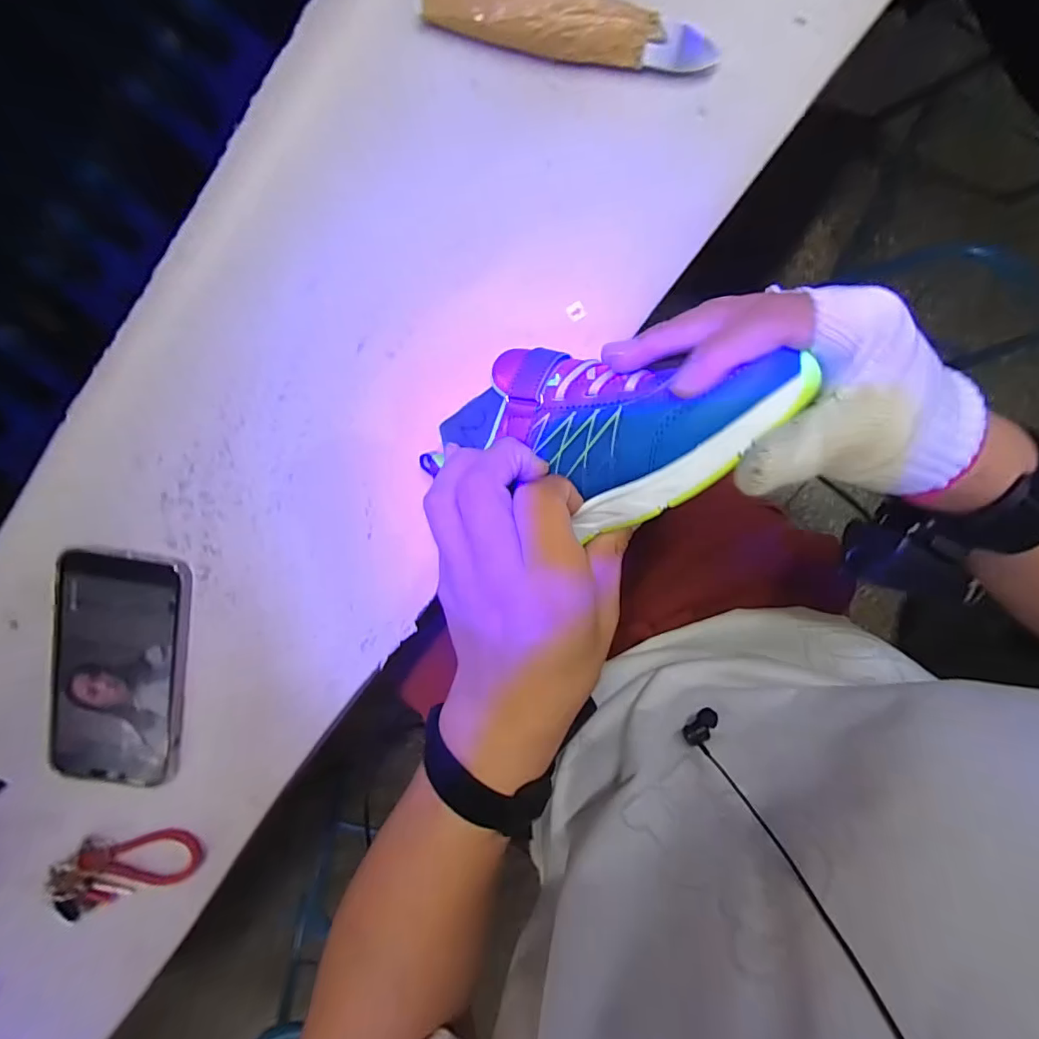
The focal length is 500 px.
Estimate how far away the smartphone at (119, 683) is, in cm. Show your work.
Edges: (125, 555), (110, 783)
Physical size across the view ~ 15.6 cm
Size in pixels = sqrt((125 - 110)**2 + (783 - 555)**2) = 228 px
Depth = focal length * physical size / size in pixels = 500 * 15.6 / 228 = 34.2 cm
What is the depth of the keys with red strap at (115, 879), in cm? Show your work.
Edges: (46, 893), (198, 837)
Physical size across the view ~ 11.6 cm
Size in pixels = sqrt((198 - 46)**2 + (893 - 837)**2) = 162 px
Depth = focal length * physical size / size in pixels = 500 * 11.6 / 162 = 35.8 cm
